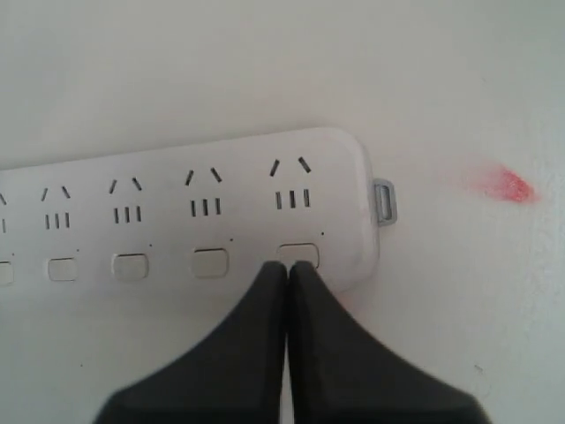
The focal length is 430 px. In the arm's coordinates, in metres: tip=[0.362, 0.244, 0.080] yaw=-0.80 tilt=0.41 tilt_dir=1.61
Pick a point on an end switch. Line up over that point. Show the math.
End switch: pixel (305, 252)
Where the gripper would land: (331, 262)
Offset right in the picture ≈ -0.012 m
Offset up in the picture ≈ 0.003 m
Picture right, in the arm's axes = (cos(yaw), sin(yaw)) = (cos(-0.80), sin(-0.80)) = (0.697, -0.717)
Picture up, in the arm's axes = (-sin(yaw), cos(yaw)) = (0.717, 0.697)
Move = offset right × picture right + offset up × picture up = -0.012 × (0.697, -0.717) + 0.003 × (0.717, 0.697) = (-0.006, 0.011) m
Goal = tip + move = (0.362, 0.244) + (-0.006, 0.011) = (0.356, 0.255) m
Length of the move = √((-0.006)² + 0.011²) = 0.013 m
Lined up to begin with (within 0.02 m)? 0.013 < 0.02, so yes
